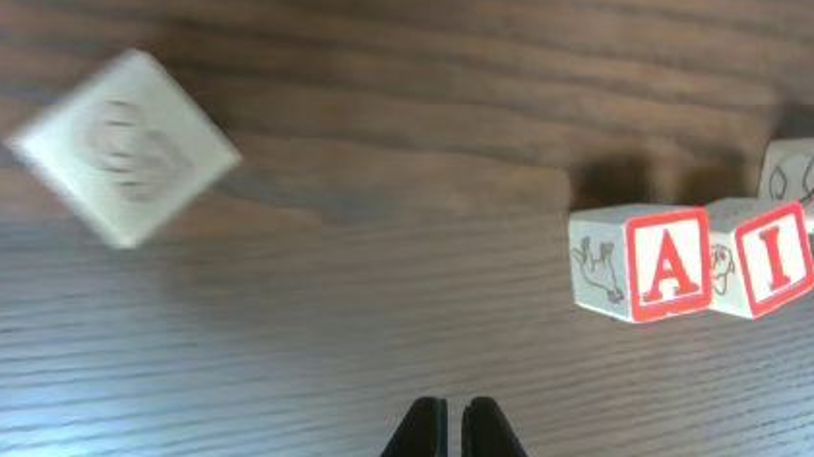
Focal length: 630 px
<question>Exceeds 20 millimetres in width: the plain-faced block at (x=126, y=148)? Answer in JSON.</question>
<answer>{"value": true}</answer>
<question>Looking at this photo, what's the depth of the plain-faced block at (x=126, y=148) (millimeters)? Answer in JSON.</question>
<answer>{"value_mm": 127}</answer>
